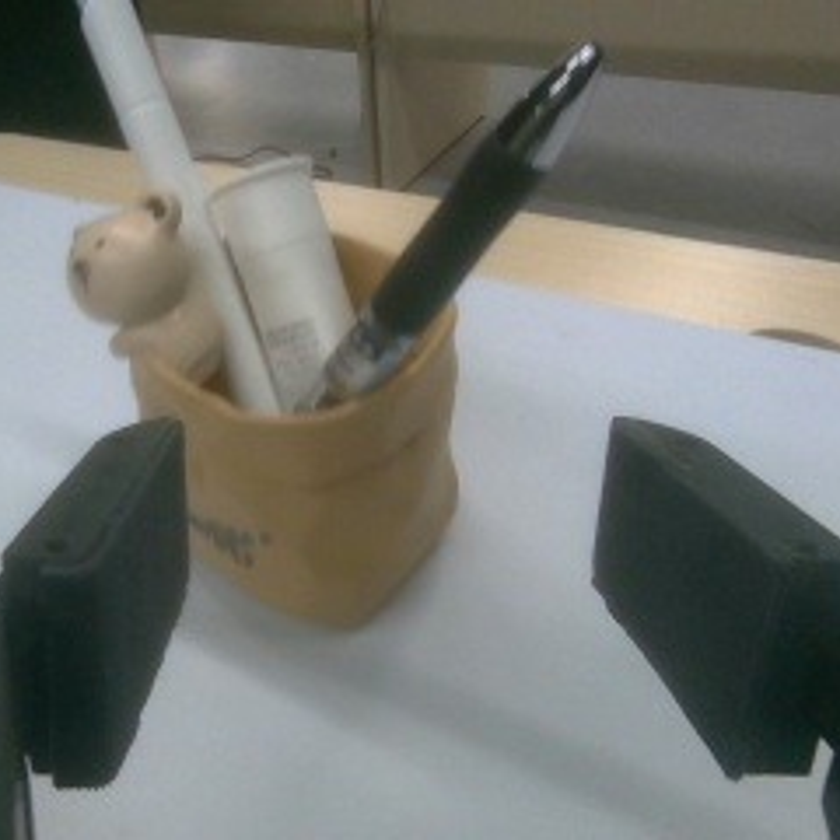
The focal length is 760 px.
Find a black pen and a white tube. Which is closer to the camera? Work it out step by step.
Black pen: at (516, 152), depth ≈ 11.8 cm
White tube: at (134, 89), depth ≈ 17.4 cm
Compare the depths: 11.8 < 17.4
Closer: black pen
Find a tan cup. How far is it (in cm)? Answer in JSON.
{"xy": [327, 484], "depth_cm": 16.2}
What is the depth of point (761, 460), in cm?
23.2
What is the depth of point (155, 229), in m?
0.158
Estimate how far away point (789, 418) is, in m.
0.244
